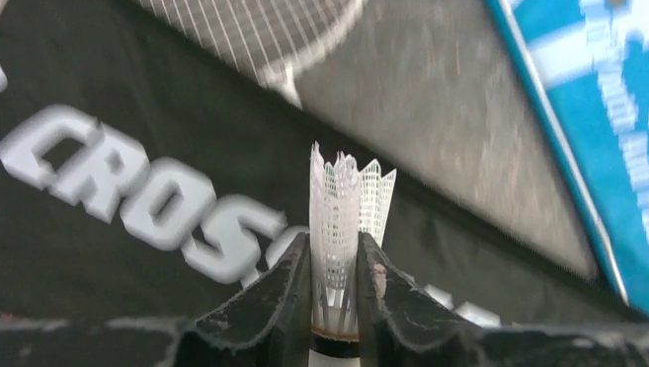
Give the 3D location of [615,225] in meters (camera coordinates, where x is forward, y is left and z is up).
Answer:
(0.269, -0.190, -0.027)

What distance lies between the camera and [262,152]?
266 millimetres

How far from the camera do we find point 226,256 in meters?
0.252

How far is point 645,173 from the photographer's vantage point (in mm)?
267

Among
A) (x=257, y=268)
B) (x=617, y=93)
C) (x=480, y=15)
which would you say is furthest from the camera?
(x=480, y=15)

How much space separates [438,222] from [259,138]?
123mm

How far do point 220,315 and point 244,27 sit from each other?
26.2 centimetres

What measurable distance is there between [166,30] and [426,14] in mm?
178

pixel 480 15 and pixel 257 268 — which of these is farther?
pixel 480 15

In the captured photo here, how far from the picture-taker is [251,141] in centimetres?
26.7

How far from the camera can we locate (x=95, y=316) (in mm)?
250

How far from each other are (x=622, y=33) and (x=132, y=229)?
0.337 meters

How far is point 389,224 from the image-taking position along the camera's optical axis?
263 millimetres

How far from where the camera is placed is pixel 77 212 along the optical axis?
26.4cm

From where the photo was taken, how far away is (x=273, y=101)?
27.0cm

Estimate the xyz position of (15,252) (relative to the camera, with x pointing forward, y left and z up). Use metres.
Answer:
(0.256, 0.182, -0.041)

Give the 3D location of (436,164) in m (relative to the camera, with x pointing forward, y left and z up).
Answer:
(0.299, -0.079, 0.014)

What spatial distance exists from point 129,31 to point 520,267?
0.942 ft

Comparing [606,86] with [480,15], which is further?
[480,15]

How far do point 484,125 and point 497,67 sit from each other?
4.3 centimetres

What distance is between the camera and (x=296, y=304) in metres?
0.095

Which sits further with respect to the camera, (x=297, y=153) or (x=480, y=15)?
(x=480, y=15)

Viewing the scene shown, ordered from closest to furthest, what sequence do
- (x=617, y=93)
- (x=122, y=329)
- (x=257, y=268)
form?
(x=122, y=329) → (x=257, y=268) → (x=617, y=93)
